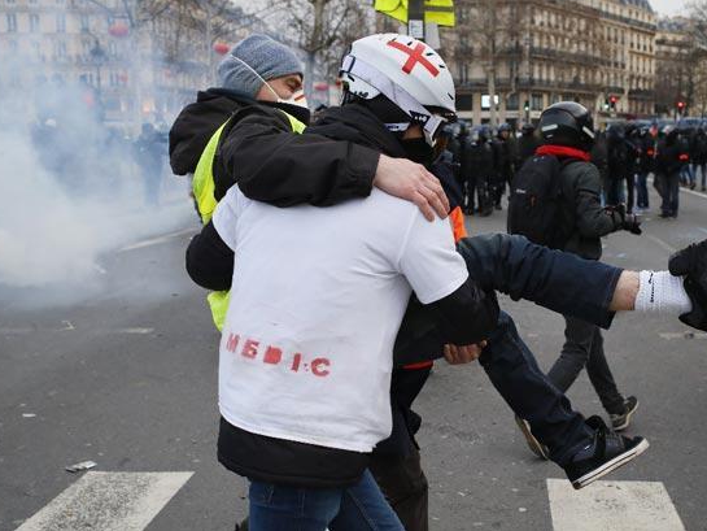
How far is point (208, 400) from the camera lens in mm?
6002

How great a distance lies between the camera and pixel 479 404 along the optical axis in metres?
5.88

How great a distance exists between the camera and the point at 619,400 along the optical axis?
5284mm

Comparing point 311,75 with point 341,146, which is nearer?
point 341,146

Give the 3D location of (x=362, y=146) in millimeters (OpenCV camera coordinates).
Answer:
(20, -262, 2117)

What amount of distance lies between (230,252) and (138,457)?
2.94m

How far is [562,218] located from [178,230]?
12.2 metres

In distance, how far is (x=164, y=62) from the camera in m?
38.8

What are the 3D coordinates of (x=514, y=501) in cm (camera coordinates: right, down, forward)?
(72, 105, 431)

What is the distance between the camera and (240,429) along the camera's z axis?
82.1 inches

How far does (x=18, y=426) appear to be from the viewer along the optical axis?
219 inches

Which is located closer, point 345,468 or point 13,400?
point 345,468

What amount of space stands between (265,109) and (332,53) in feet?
217

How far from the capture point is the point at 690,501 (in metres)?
4.27

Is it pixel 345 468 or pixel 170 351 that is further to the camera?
pixel 170 351

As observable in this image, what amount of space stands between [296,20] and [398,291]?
48146 mm

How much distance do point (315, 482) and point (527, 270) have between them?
0.79m

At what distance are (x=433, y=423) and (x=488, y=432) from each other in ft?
1.12

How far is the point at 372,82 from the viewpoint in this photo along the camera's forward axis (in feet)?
7.17

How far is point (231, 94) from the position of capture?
342 cm

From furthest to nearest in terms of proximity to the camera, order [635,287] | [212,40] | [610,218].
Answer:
[212,40], [610,218], [635,287]

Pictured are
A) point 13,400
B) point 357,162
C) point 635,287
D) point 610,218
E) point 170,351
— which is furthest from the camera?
point 170,351

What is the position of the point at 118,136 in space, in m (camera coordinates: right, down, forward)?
(-5.91, -3.23, 24.29)
